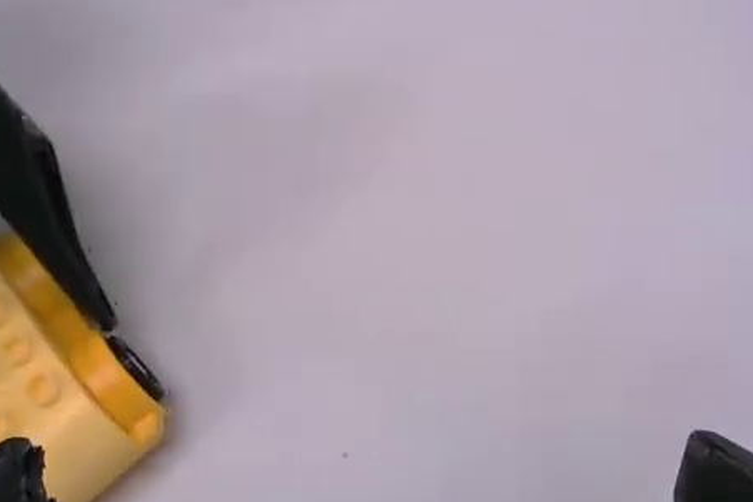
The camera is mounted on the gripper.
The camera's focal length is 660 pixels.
<question>Forward gap along the gripper's pointing direction between gripper tips and the car? I need it in centimetres. Round it.</question>
<answer>About 8 cm.</answer>
<question>Based on this wrist cam shot, is the car left of where the TCP is now? (Y/N)</question>
<answer>Y</answer>
